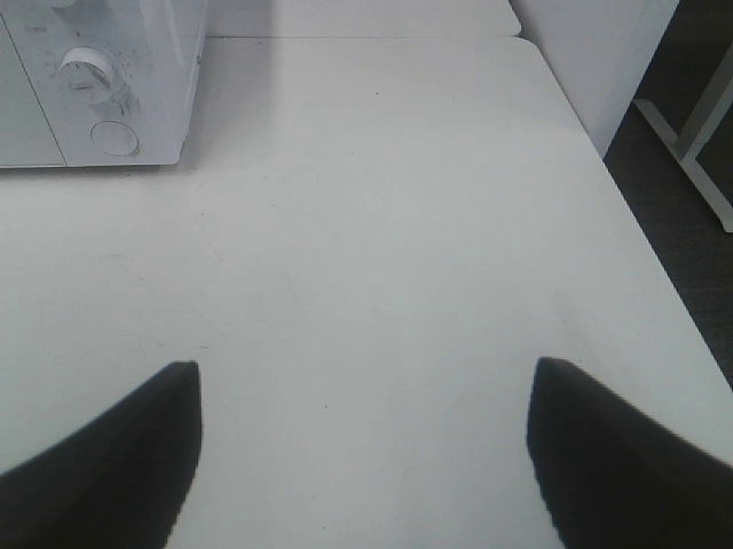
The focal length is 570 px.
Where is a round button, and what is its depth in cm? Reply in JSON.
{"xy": [116, 137], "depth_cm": 47.3}
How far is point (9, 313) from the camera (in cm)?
41.3
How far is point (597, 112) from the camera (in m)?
0.582
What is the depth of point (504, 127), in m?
0.590
